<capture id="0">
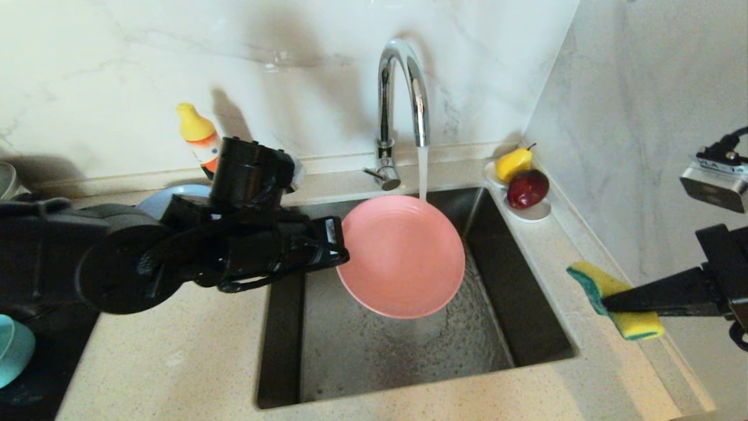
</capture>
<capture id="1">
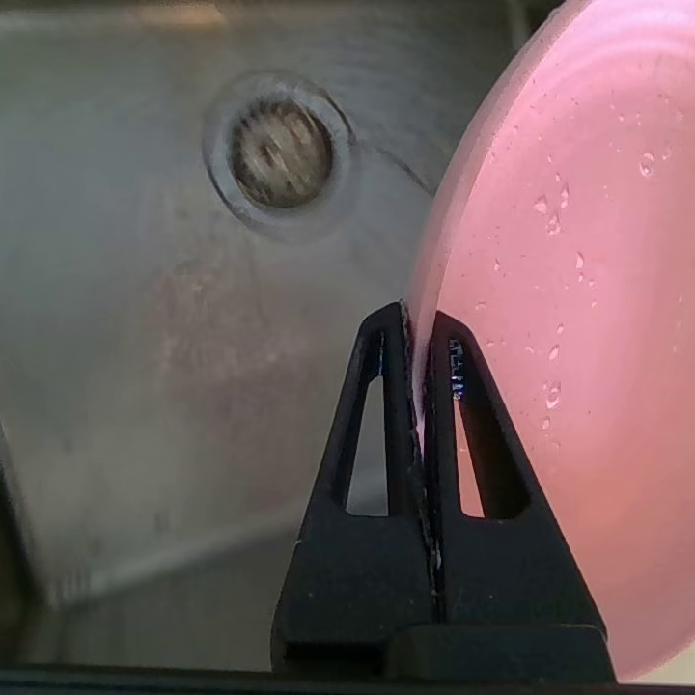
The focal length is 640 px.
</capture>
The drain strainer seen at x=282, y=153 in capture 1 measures 83 mm across.
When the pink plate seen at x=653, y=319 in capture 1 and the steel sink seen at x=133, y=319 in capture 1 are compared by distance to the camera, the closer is the pink plate.
